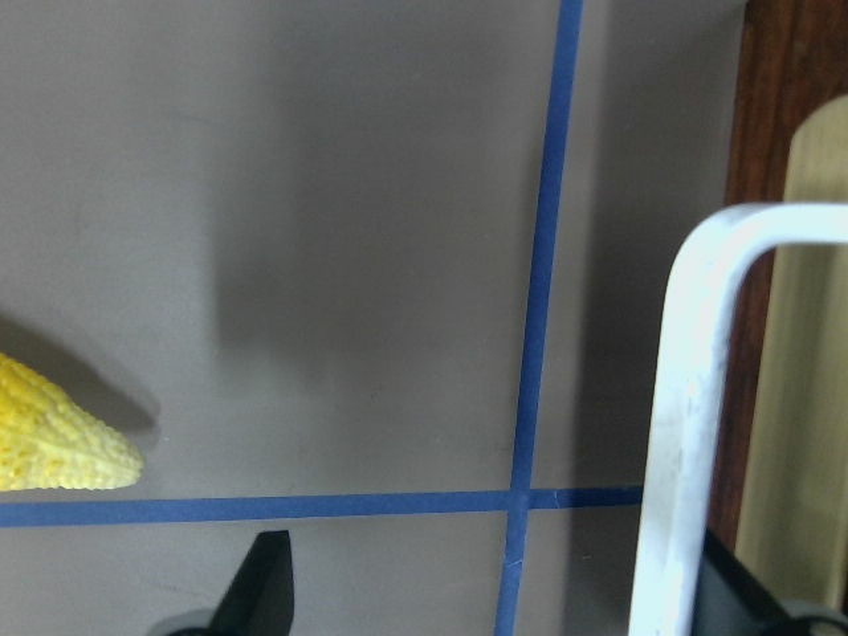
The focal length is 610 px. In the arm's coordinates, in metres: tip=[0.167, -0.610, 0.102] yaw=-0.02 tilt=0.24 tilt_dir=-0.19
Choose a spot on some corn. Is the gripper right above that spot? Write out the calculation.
Corn: at (54, 444)
Spot straight below the gripper: (399, 418)
Gap right in the image ≈ -0.121 m
Gap up in the image ≈ 0.014 m (measured parallel to the ground, though from here the point appears below the landing spot)
Image right, in the arm's axes = (cos(yaw), sin(yaw)) = (cos(-0.02), sin(-0.02)) = (1.000, -0.020)
Image up, in the arm's axes = (-sin(yaw), cos(yaw)) = (0.020, 1.000)
Move = gap right * image right + gap up * image up = -0.121 * (1.000, -0.020) + 0.014 * (0.020, 1.000) = (-0.121, 0.016) m
Target = tip + move = (0.167, -0.610) + (-0.121, 0.016) = (0.046, -0.594) m
Length of the move = sqrt((-0.121)^2 + 0.016^2) = 0.122 m
Lined up (within 0.02 m)? 0.122 >= 0.02, so no
